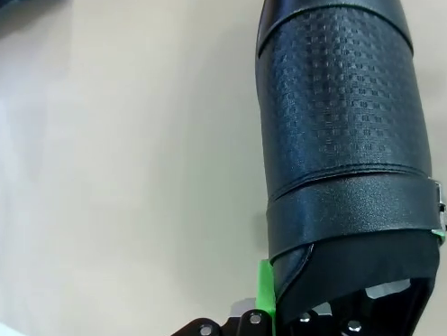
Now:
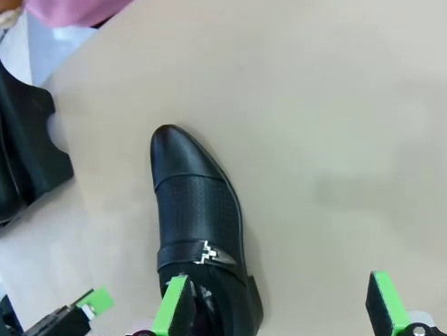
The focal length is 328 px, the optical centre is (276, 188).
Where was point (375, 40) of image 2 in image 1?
out of view
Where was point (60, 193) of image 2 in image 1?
[34, 19]
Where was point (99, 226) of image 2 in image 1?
[82, 83]
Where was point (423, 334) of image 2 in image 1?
on the gripper
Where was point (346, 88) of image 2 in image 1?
out of view
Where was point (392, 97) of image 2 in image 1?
out of view
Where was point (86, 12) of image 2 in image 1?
out of view
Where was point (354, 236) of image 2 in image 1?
out of view
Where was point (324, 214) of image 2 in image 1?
out of view
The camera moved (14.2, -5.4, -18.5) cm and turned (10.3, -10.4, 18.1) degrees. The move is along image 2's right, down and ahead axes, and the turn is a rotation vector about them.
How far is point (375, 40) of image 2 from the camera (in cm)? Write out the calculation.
Match in image 1: out of view, so can't triangulate
Depth by eye: about 31.1 cm
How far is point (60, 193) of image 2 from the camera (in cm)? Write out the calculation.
Match in image 1: (34, 19)
Lens distortion: too large to triangulate
Depth by eye: about 47.6 cm
